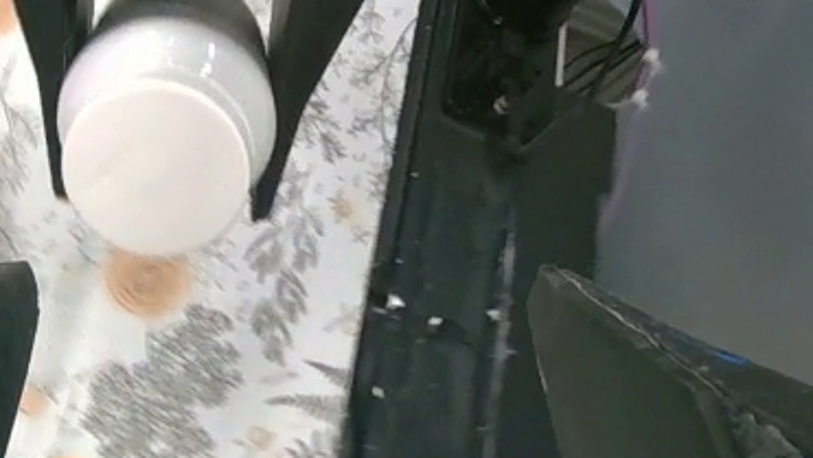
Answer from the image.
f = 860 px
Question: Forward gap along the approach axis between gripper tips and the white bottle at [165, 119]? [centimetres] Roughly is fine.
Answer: 4 cm

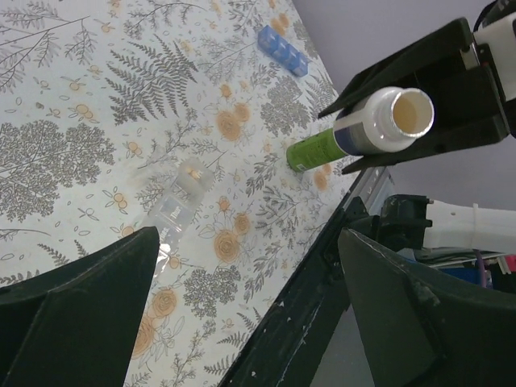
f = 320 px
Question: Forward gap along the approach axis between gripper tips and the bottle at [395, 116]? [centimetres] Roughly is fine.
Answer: 11 cm

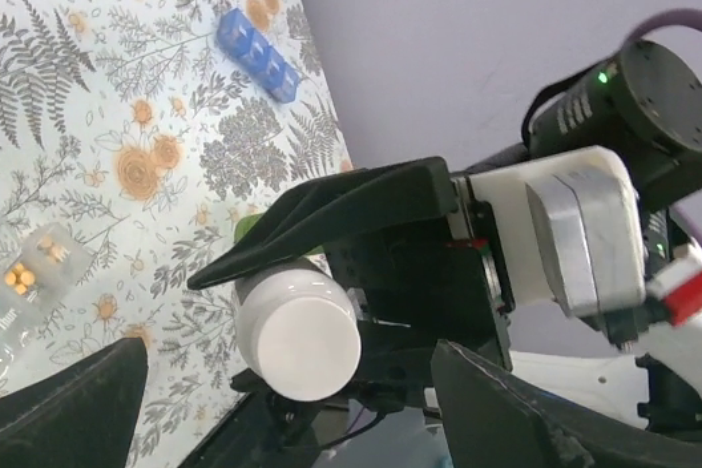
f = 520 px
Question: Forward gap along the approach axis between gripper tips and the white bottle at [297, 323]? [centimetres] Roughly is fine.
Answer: 3 cm

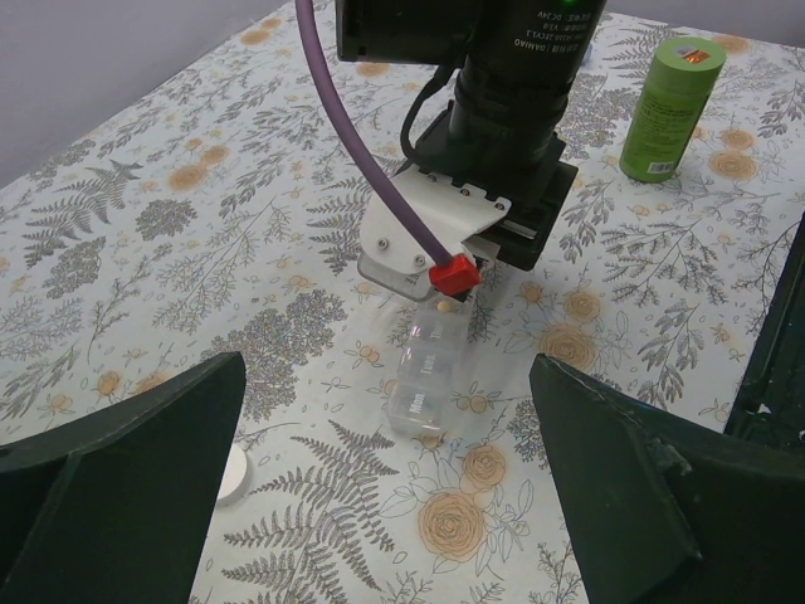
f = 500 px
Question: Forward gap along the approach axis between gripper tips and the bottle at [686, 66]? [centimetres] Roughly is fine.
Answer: 29 cm

